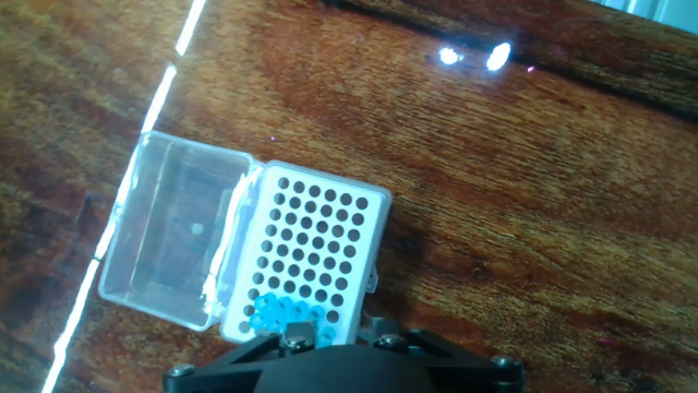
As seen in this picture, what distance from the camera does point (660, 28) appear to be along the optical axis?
36.3cm

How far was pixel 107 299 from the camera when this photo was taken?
0.376 metres

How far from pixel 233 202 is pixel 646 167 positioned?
304 mm

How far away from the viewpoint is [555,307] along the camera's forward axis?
0.356 metres

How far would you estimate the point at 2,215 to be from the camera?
0.385 m

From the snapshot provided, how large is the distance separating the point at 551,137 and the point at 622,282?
0.377 ft

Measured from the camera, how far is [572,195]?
0.360m

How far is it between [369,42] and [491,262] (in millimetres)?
189

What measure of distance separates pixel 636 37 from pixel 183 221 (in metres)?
0.364

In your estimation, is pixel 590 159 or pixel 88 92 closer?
pixel 590 159

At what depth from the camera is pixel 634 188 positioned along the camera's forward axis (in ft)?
1.173

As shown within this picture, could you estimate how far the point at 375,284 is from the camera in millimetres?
348

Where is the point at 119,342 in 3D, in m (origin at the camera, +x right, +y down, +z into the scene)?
(-0.175, 0.113, 0.373)

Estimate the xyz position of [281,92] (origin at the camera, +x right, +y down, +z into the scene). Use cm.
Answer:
(-5.4, -7.7, 37.8)

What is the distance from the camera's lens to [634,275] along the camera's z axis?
13.92 inches

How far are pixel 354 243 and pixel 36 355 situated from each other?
0.877 feet

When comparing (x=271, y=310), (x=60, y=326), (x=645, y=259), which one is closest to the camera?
(x=271, y=310)

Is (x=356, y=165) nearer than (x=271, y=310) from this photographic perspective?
No

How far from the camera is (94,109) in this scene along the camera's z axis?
0.386 m

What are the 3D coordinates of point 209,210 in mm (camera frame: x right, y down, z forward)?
(-108, 14, 375)

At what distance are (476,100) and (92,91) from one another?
0.297 metres

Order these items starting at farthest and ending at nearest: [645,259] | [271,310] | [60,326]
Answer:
[60,326] > [645,259] > [271,310]

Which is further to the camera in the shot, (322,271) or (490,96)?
(490,96)
